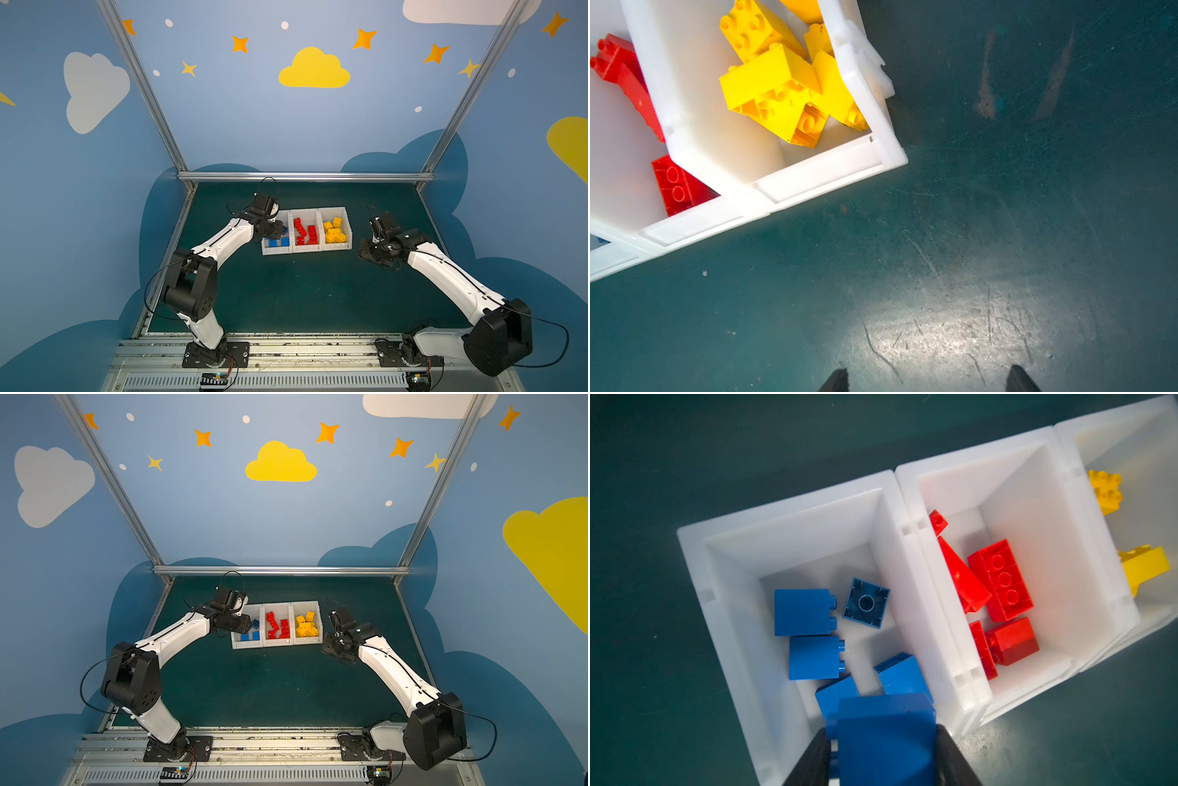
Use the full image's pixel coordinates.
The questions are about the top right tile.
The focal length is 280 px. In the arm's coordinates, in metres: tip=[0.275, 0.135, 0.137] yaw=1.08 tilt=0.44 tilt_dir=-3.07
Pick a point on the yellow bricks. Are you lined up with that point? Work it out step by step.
Yellow bricks: at (778, 89)
Going straight down, the gripper lands at: (956, 282)
Gap right in the image: about -0.107 m
Gap up in the image: about 0.125 m
Image right, in the arm's axes = (cos(yaw), sin(yaw)) = (cos(1.08), sin(1.08)) = (0.471, 0.882)
Image up, in the arm's axes = (-sin(yaw), cos(yaw)) = (-0.882, 0.471)
Move = gap right * image right + gap up * image up = -0.107 * (0.471, 0.882) + 0.125 * (-0.882, 0.471) = (-0.161, -0.035) m
Target = tip + move = (0.275, 0.135) + (-0.161, -0.035) = (0.114, 0.100) m
Length of the move = sqrt((-0.161)^2 + (-0.035)^2) = 0.165 m
Lined up (within 0.02 m)? 0.165 >= 0.02, so no
